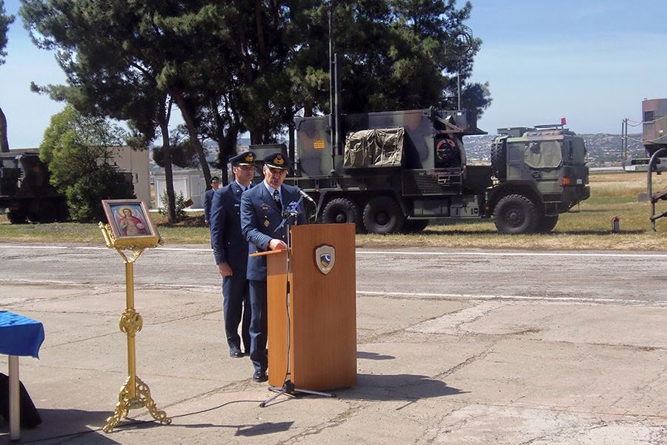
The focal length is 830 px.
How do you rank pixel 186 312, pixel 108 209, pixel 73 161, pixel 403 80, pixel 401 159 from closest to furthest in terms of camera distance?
pixel 108 209
pixel 186 312
pixel 401 159
pixel 403 80
pixel 73 161

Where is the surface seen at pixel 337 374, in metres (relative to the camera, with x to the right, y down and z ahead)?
(0.03, 1.18, 6.45)

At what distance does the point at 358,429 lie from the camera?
5527 millimetres

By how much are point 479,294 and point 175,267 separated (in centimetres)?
713

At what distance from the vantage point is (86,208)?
34531 millimetres

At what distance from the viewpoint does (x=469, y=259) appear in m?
16.3

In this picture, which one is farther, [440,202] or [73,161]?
[73,161]

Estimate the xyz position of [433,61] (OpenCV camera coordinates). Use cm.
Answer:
(348, -561, 2902)

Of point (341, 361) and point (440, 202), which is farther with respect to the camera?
point (440, 202)

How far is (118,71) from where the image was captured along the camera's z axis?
3177 centimetres

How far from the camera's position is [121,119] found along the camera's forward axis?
107 ft

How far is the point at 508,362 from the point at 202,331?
11.8 ft

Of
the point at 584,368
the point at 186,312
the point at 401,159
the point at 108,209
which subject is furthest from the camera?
the point at 401,159

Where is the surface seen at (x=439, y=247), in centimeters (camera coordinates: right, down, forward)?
(243, 57, 1897)

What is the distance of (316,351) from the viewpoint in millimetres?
6301

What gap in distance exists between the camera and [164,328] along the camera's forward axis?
9539 mm

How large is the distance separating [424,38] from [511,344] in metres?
24.3

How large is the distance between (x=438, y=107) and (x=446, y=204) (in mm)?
10074

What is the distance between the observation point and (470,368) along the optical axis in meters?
7.15

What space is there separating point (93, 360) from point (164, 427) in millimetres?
2531

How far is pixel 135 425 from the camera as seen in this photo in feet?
19.0

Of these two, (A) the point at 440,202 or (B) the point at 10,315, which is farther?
(A) the point at 440,202

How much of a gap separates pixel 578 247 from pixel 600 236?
2.04m
